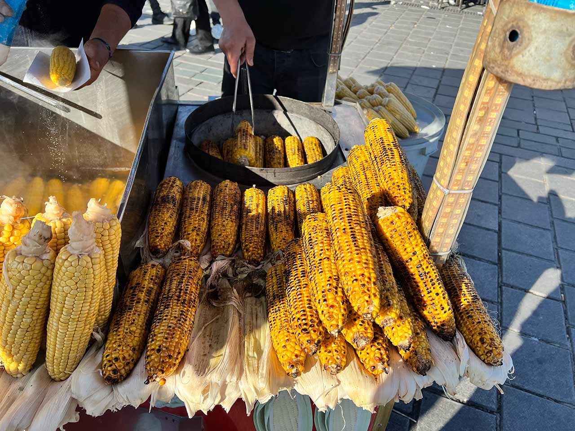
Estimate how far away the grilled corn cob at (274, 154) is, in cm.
98.1
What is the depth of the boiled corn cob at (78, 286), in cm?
48.6
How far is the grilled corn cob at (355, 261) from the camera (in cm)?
56.3
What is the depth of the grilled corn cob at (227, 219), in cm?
73.8
